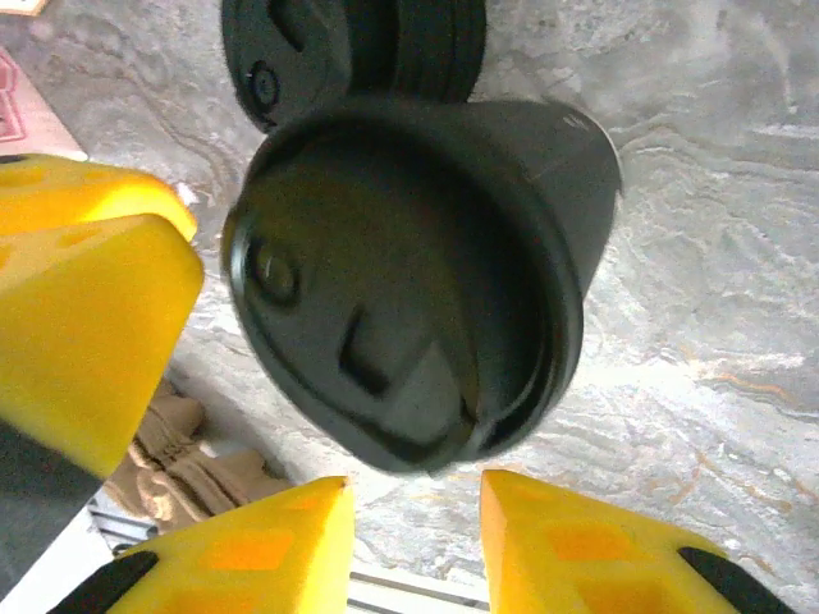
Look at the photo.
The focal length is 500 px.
1. How far are the pincers' tips from the takeout coffee at (397, 282) in cm? A rough figure will do.
4
